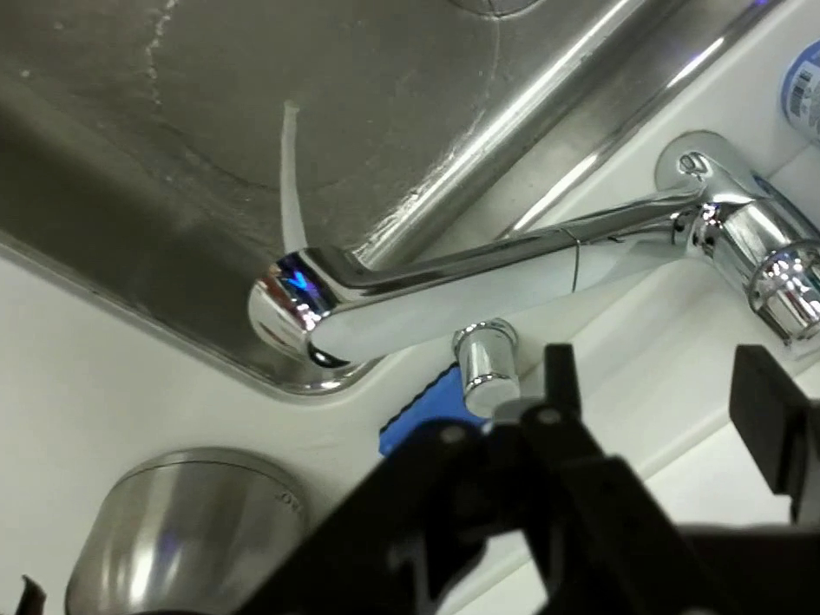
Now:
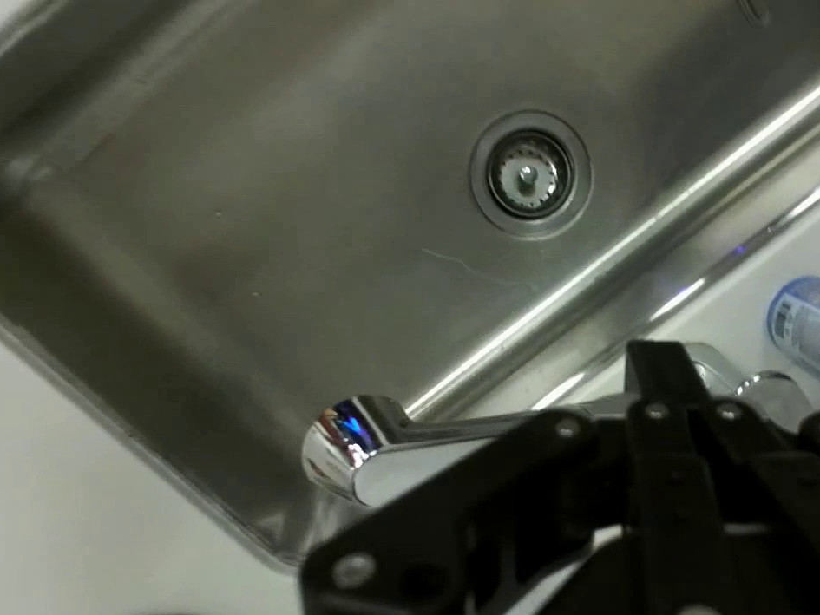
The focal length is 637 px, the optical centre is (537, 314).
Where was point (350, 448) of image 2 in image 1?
[300, 309]
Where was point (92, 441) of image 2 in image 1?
[59, 302]
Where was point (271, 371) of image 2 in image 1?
[237, 203]
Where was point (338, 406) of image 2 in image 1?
[283, 260]
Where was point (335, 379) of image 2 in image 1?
[308, 204]
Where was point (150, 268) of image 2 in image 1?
[68, 100]
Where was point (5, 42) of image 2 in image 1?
out of view
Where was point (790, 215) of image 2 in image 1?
out of view
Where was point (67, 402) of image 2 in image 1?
[16, 266]
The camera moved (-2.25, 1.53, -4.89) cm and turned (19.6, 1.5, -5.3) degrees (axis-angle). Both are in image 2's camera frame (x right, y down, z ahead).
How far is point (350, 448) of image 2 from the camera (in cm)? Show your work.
Same point in image 1: (300, 309)
Lens distortion: small
Without the rotation = (300, 309) rotated by (-19.6, -1.5, 5.3) degrees = (259, 511)
Shift in x = 259 - 350 = -91 px
Pixels from centre = 259 - 537 = -278 px
Depth = (focal length * move right - pixels from centre * move ahead) / shift = (637 * (-2.25) - (-278) * (-4.89)) / (-91) = (-1433.25 - 1359.42) / (-91) = -2792.67 / (-91) = 30.7 cm
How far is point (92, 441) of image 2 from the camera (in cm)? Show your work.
Same point in image 1: (59, 302)
Lens distortion: small
Without the rotation = (59, 302) rotated by (-19.6, -1.5, 5.3) degrees = (4, 480)
Shift in x = 4 - 92 = -88 px
Pixels from centre = 4 - 537 = -533 px
Depth = (focal length * move right - pixels from centre * move ahead) / shift = (637 * (-2.25) - (-533) * (-4.89)) / (-88) = (-1433.25 - 2606.37) / (-88) = -4039.62 / (-88) = 45.9 cm
